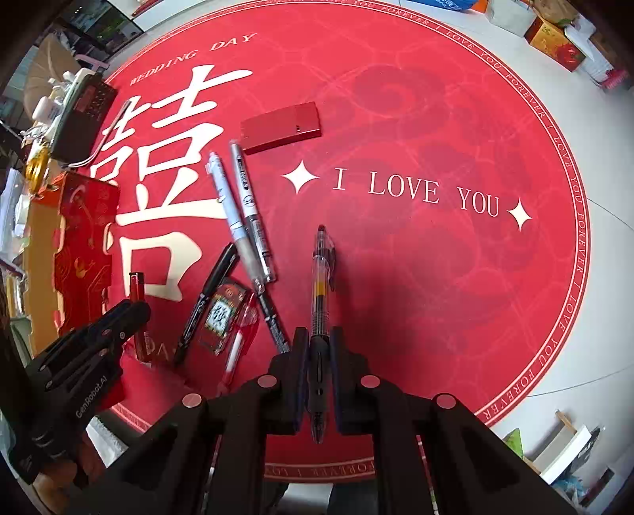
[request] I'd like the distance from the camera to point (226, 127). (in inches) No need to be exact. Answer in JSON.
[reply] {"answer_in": 8}
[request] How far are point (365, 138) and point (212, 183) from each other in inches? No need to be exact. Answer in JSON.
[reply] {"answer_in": 5}
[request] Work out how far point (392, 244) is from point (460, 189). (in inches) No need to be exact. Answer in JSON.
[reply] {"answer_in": 3}
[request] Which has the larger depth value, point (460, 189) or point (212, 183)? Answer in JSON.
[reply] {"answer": "point (212, 183)"}
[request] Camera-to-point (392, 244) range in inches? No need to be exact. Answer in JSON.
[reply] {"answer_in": 7}
